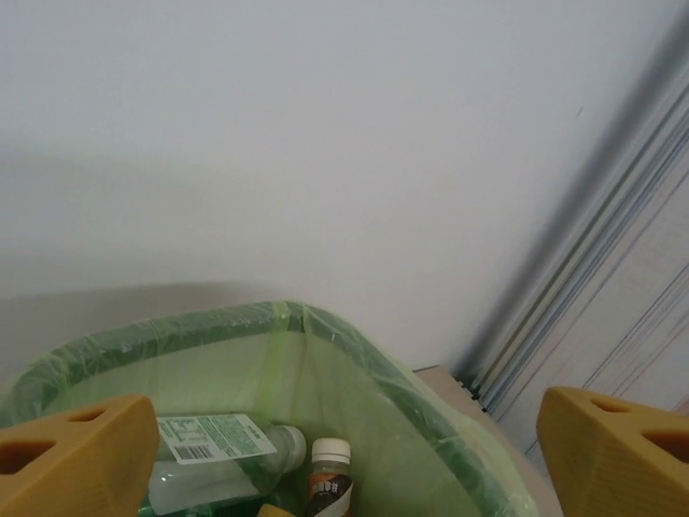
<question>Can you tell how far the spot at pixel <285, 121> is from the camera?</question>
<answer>40.0 cm</answer>
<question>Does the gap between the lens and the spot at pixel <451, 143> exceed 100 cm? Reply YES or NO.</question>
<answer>NO</answer>
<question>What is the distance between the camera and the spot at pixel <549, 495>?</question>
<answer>66.5 cm</answer>
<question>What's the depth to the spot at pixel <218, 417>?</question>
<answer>34.9 cm</answer>
